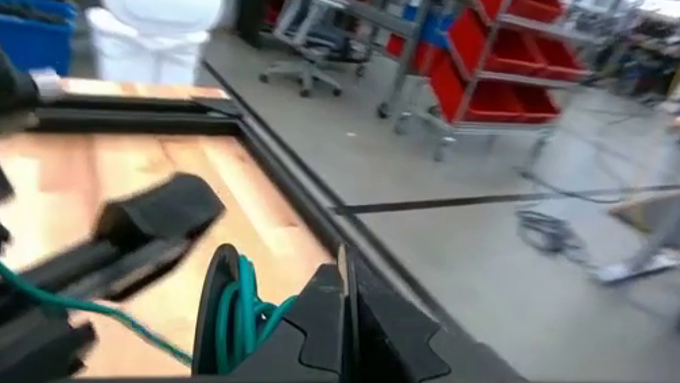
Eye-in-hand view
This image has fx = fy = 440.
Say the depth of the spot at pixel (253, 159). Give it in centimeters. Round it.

53 centimeters

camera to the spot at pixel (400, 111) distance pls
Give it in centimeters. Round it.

351 centimeters

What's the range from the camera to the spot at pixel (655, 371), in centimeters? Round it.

165 centimeters

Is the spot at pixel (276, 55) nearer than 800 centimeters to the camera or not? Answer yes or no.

Yes

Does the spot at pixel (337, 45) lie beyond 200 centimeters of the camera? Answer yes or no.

Yes

